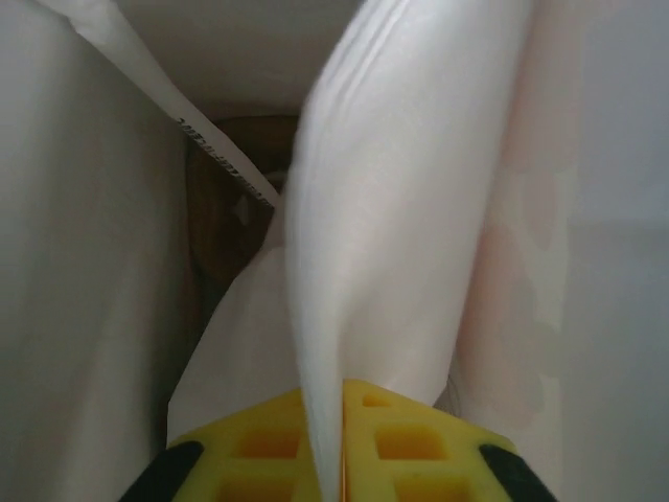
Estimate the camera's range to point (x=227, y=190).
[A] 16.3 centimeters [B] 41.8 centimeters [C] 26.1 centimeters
[C]

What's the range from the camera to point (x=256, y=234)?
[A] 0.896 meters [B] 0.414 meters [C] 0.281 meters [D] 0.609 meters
[C]

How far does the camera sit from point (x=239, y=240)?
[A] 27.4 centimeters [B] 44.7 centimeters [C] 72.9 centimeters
[A]

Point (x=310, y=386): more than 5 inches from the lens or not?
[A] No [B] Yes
[A]

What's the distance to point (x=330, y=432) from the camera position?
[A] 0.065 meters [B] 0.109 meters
[A]

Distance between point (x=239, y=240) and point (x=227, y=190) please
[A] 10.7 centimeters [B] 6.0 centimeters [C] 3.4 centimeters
[C]

